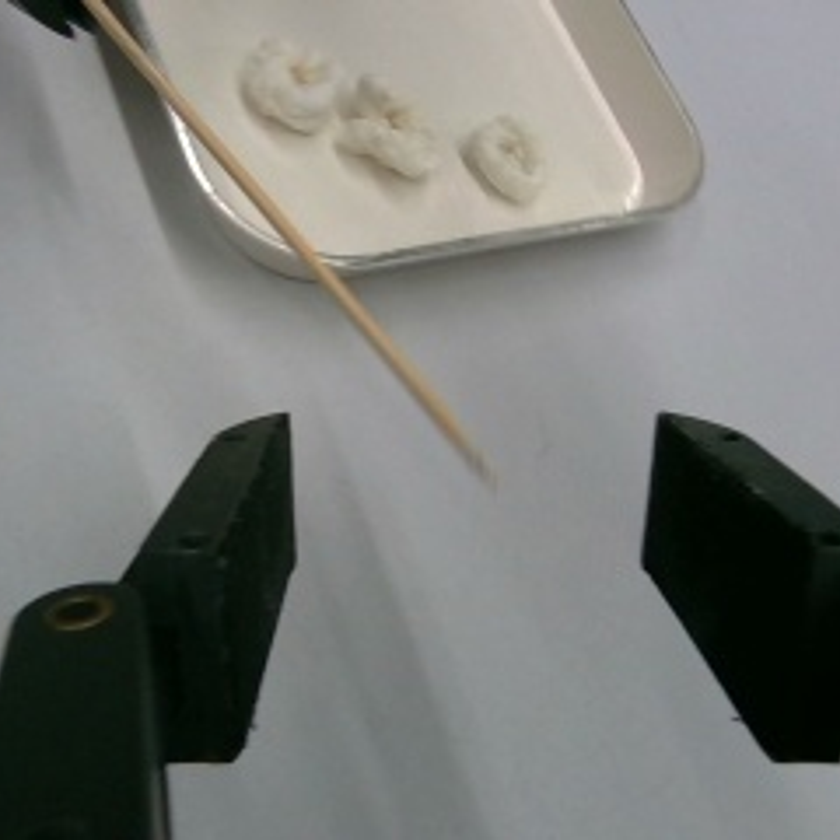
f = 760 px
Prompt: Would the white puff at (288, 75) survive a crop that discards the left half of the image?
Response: No

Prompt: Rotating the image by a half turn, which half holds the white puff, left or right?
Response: Right

